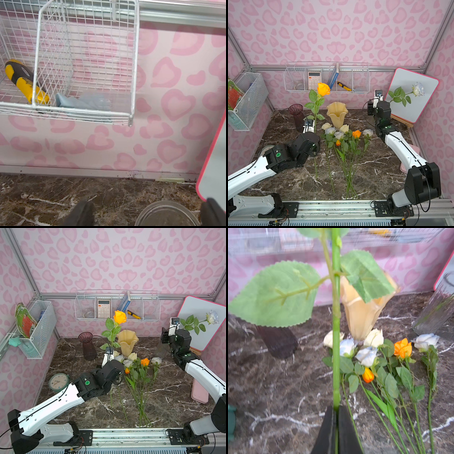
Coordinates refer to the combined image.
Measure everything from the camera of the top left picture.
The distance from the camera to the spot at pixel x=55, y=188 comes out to 50.2 cm.
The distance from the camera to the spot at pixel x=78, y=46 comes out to 38.1 cm.
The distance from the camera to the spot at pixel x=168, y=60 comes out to 36.6 cm.
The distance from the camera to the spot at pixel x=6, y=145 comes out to 55.5 cm.
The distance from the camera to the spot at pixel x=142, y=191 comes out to 48.0 cm.
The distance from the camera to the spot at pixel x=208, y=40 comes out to 33.2 cm.
